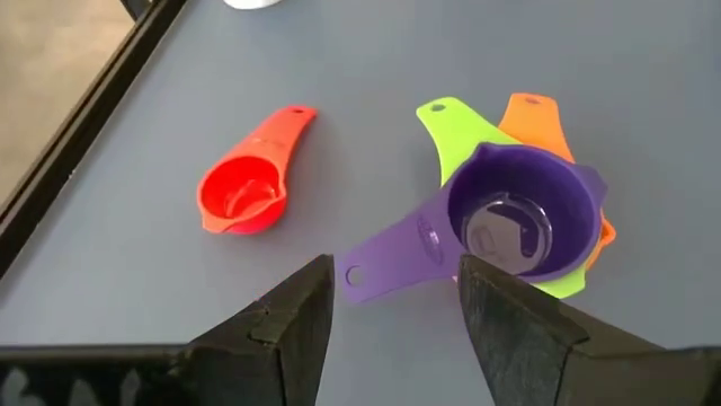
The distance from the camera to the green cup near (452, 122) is 0.239 meters.
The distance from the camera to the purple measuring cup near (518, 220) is 0.230 meters.
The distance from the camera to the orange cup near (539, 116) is 0.236 meters.
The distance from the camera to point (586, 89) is 0.297 meters.
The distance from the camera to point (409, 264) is 0.195 meters.
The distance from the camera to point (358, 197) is 0.281 meters.
